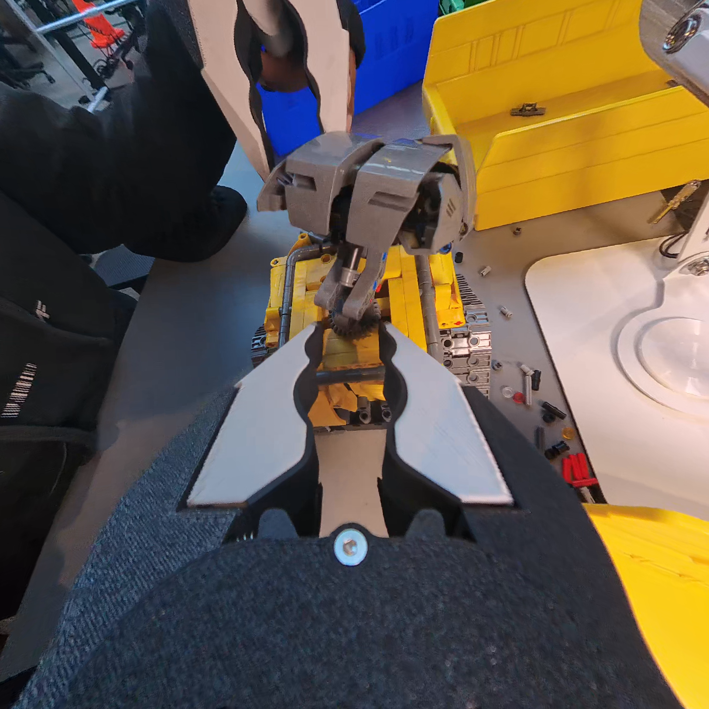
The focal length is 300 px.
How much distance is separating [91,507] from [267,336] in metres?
0.25

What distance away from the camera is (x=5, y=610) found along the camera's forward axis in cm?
27.6

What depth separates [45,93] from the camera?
2.92m

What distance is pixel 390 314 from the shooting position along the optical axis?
17.1 centimetres

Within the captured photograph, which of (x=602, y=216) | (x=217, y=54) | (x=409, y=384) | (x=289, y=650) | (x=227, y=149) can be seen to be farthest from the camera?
(x=227, y=149)

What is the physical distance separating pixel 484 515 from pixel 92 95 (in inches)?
164.68

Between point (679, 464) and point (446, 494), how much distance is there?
0.771 ft

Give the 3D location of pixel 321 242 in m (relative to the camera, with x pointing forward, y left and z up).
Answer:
(0.205, 0.023, 0.077)

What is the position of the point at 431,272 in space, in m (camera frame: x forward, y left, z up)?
(0.168, -0.044, 0.046)

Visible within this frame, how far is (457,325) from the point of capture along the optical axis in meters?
0.17

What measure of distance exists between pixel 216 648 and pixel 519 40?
0.51m

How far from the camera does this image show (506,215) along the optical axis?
0.958ft

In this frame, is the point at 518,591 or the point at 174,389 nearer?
the point at 518,591

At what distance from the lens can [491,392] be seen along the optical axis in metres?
0.24

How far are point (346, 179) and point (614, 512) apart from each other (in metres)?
0.18

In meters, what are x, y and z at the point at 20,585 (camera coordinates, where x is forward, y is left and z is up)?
(0.273, 0.307, -0.212)

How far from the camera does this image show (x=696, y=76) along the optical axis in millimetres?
120

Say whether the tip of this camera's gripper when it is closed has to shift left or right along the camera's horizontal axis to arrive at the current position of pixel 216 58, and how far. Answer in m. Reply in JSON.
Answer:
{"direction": "left", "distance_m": 0.071}

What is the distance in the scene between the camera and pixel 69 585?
24.6cm

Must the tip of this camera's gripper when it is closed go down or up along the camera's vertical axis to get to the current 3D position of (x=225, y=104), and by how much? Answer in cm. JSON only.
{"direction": "up", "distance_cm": 12.0}

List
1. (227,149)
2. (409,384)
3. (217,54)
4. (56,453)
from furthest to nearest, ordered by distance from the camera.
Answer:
(227,149), (56,453), (217,54), (409,384)

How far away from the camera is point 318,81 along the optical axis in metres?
0.16

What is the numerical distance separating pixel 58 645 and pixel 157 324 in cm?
37.0

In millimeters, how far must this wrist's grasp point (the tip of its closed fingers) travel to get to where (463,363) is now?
70

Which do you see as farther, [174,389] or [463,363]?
[174,389]

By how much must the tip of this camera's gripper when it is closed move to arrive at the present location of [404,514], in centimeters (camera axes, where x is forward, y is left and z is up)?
(6.3, -3.6, -13.0)
